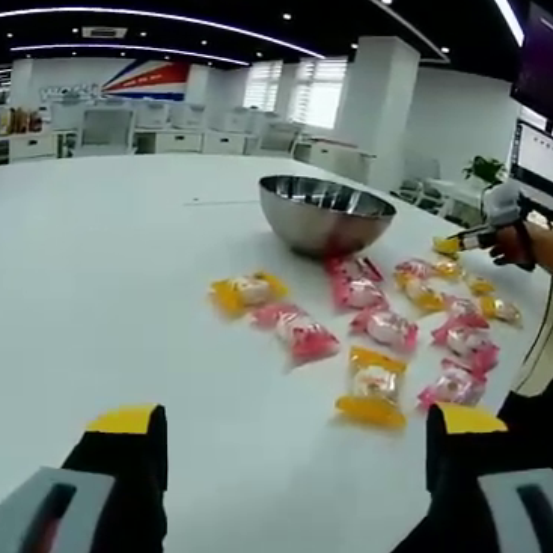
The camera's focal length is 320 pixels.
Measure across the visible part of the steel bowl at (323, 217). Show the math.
Real size ≈ 15.9 cm
Opposite edges: (262, 209), (384, 229)
Apparent size = √((384 - 262)² + (229 - 209)²) = 124 px
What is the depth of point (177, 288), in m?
0.315
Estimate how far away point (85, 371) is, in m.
0.185
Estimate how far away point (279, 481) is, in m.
0.151
